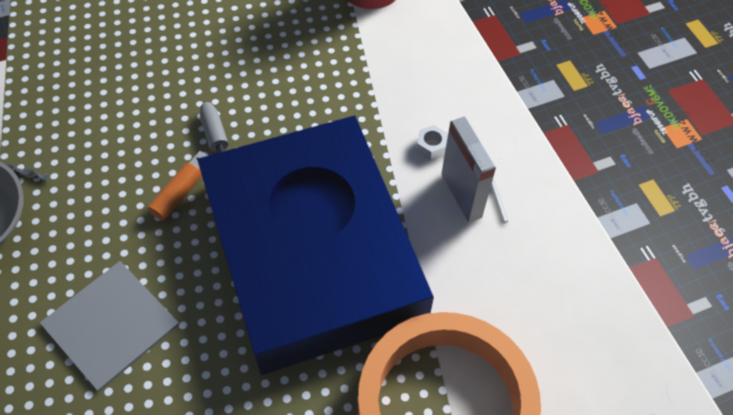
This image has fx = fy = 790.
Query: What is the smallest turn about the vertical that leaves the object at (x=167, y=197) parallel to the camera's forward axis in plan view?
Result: Approx. 30 deg.
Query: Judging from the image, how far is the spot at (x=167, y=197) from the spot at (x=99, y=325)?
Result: Approx. 0.088 m.
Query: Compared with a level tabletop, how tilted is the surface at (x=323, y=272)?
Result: Approx. 0 deg.
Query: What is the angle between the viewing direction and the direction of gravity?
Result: Approx. 31 deg.
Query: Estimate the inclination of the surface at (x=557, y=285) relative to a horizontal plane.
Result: Approx. 0 deg.
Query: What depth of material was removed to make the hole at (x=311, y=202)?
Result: Approx. 0.010 m.
